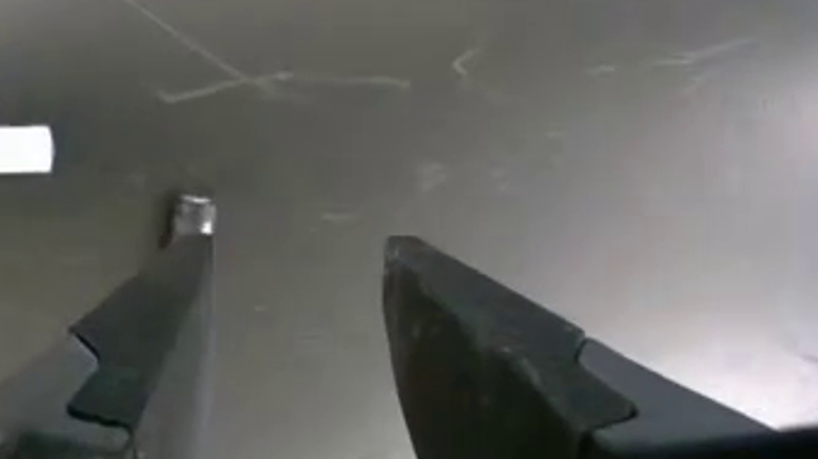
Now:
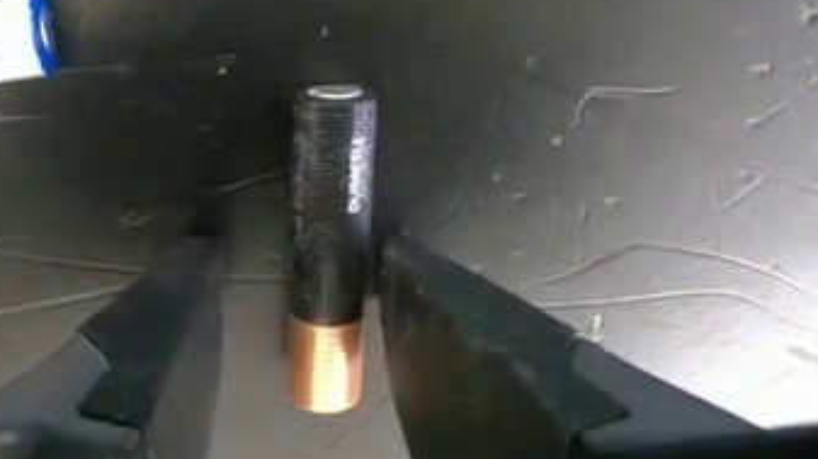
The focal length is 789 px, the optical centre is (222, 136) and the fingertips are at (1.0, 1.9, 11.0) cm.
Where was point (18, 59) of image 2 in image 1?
[39, 161]
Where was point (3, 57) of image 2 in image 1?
[31, 159]
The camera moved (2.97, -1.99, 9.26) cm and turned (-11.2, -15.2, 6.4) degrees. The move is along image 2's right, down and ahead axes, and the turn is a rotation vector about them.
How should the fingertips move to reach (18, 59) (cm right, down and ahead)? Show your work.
Match in image 1: (39, 161)
Lens distortion: small
With the camera's turn undone = (39, 161) rotated by (11.2, 15.2, -6.4) degrees = (246, 15)
Parallax in x = 246 - 18 = 228 px
Pixels from centre = 246 - 222 = 24 px
Depth = (focal length · move right - pixels from centre · move ahead) / parallax = (789 · 2.97 - 24 · 9.26) / 228 = (2343.33 - 222.24) / 228 = 2121.09 / 228 = 9.3 cm
Right of the camera = (x - centre x) · depth / focal length = (18 - 222) · 9.3 / 789 = -2.4 cm
Down from the camera = (y - centre y) · depth / focal length = (59 - 136) · 9.3 / 789 = -0.9 cm
From the fingertips = (right, down, depth) - fingertips = (-2.4, -0.9, 9.3) - (1.0, 1.9, 11.0) = (-3.4, -2.8, -1.7) cm
Is that point where the fingertips would close? no
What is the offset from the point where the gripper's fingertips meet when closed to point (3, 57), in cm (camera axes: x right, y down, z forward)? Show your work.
Match in image 1: (31, 159)
Lens distortion: small
With the camera's turn undone = (31, 159) rotated by (11.2, 15.2, -6.4) degrees = (238, 14)
Parallax in x = 238 - 3 = 235 px
Pixels from centre = 238 - 222 = 16 px
Depth = (focal length · move right - pixels from centre · move ahead) / parallax = (789 · 2.97 - 16 · 9.26) / 235 = (2343.33 - 148.16) / 235 = 2195.17 / 235 = 9.3 cm
Right of the camera = (x - centre x) · depth / focal length = (3 - 222) · 9.3 / 789 = -2.6 cm
Down from the camera = (y - centre y) · depth / focal length = (57 - 136) · 9.3 / 789 = -0.9 cm
From the fingertips = (right, down, depth) - fingertips = (-2.6, -0.9, 9.3) - (1.0, 1.9, 11.0) = (-3.6, -2.8, -1.7) cm
Is that point where the fingertips would close? no
